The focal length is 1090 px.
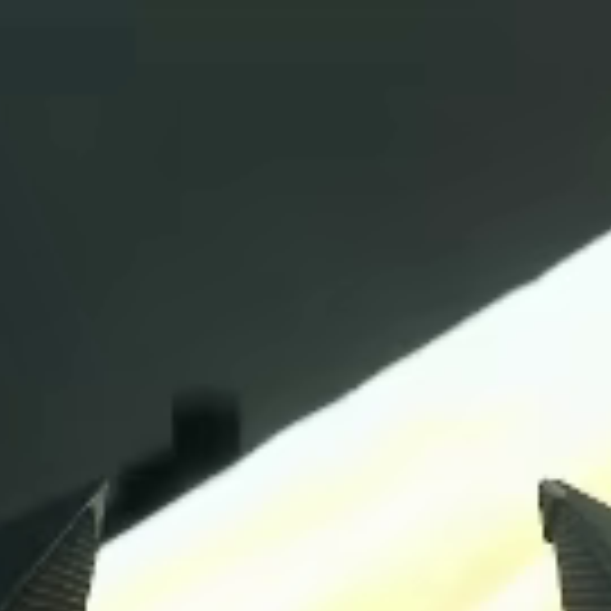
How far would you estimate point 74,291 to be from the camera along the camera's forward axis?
358 mm

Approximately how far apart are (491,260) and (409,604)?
0.393 ft

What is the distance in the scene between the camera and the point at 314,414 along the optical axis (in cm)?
36.5

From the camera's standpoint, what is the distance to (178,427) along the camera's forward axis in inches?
14.15

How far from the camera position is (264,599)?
0.357 m

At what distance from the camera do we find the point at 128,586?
0.354 meters

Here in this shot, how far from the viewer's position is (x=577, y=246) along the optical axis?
14.81 inches

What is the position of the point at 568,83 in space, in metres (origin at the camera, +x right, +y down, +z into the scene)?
(0.092, -0.078, 0.381)

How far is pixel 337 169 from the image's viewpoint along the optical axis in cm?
37.3

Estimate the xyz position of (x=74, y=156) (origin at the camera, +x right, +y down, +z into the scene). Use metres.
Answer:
(-0.077, -0.050, 0.368)

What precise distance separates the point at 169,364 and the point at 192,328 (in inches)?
0.56

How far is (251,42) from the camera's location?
0.376 m

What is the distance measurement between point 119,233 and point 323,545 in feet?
0.408

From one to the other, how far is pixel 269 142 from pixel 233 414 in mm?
93

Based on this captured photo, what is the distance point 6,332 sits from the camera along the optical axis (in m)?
0.353

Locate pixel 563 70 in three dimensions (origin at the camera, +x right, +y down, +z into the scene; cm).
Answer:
(9.0, -8.3, 38.2)

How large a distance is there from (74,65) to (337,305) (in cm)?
12.1

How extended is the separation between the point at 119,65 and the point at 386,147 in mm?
95
